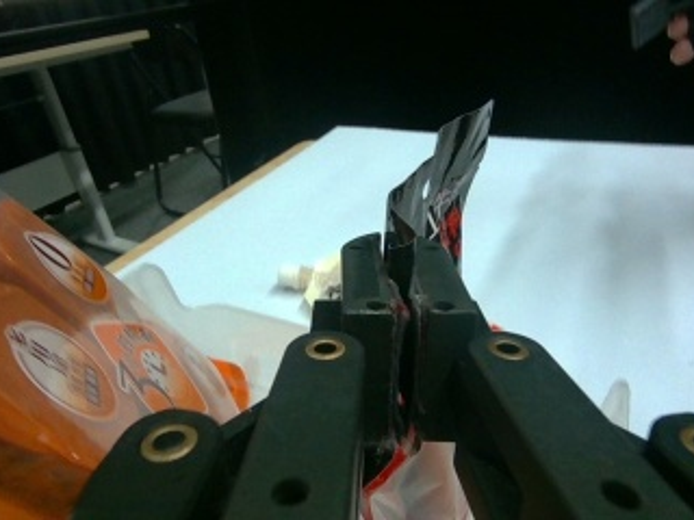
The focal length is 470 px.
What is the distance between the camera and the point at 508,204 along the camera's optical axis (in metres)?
0.480

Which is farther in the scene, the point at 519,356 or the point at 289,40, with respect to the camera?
the point at 289,40

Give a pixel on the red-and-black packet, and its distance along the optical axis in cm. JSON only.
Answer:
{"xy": [443, 185], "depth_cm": 12.7}

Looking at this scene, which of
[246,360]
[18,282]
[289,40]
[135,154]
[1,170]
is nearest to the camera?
[18,282]

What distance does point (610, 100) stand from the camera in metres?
1.046

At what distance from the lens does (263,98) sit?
61.33 inches

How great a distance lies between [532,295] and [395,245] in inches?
10.95

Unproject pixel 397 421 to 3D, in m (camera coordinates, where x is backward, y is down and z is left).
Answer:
(-0.086, 0.030, -0.009)

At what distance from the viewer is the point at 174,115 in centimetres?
174.2

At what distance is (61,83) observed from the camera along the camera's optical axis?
1953mm

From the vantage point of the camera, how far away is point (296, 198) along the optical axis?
53.9 cm

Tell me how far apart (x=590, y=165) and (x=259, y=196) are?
38.6 centimetres

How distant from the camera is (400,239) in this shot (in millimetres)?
111

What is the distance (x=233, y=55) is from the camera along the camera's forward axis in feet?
4.826

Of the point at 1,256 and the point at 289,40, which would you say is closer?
the point at 1,256

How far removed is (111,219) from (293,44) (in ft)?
3.766

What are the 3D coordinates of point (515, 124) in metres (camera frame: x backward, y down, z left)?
(-1.186, -0.342, -0.424)
